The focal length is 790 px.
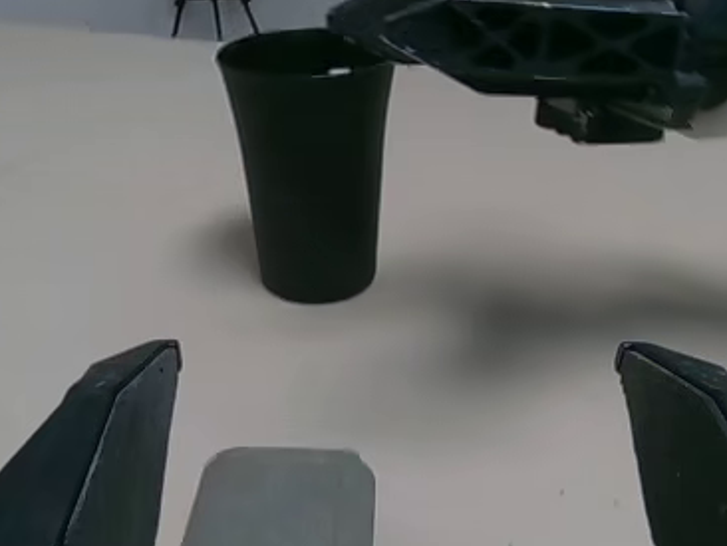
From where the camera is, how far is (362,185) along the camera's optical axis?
1.190 feet

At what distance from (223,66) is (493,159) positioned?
0.838ft

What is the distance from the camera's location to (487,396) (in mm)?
322

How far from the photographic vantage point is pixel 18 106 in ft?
2.202

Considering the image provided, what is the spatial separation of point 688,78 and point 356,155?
0.142 metres

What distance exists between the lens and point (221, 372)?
0.341m

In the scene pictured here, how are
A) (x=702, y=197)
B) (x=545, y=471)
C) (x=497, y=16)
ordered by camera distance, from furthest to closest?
(x=702, y=197) > (x=545, y=471) > (x=497, y=16)

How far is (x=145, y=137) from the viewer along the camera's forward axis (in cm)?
59.7

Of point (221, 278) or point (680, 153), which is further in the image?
point (680, 153)

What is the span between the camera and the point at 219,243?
44.4 centimetres

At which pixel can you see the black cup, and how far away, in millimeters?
[302, 161], 343 millimeters

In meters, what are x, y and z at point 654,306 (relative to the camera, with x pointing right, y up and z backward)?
(0.140, -0.016, -0.378)

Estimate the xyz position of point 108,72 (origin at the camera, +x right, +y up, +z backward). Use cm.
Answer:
(-24.4, 19.3, -75.7)

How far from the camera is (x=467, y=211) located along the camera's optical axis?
472 mm

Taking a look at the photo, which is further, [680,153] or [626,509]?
[680,153]

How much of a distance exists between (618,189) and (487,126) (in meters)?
0.138

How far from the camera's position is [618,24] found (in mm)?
251

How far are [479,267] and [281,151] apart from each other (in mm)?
131
